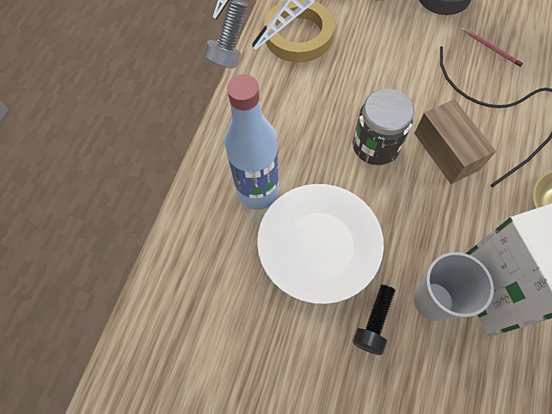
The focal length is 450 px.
What distance separates the pencil located at (494,47) from the camera? Answer in centimeters. No need to be exact. Don't use digits.
Seventy-two centimetres.
Which is more close to camera, the bolt located at (228,37) or point (438,123)?
The bolt located at (228,37).
How much distance separates the camera from the block located at (453,141)? Answer in centimeters. No need to be exact. Don't use digits.
Sixty centimetres.
Of point (368,1) and point (274,204), which has the smaller depth?
Point (274,204).
What depth would a depth sensor at the camera report for the plate located at (320,243)? Answer in centimeters. No need to be exact. Don't use digits.
Sixty centimetres.
Tell me how far it is between the bolt located at (228,37) and point (368,1). Answer in centimeters. No need to be exact. Don't use digits.
Forty-one centimetres.
how far away is point (54,94) from the camera in this shot
Answer in centimeters. No need to be exact. Don't use digits.
One hundred fifty-three centimetres.
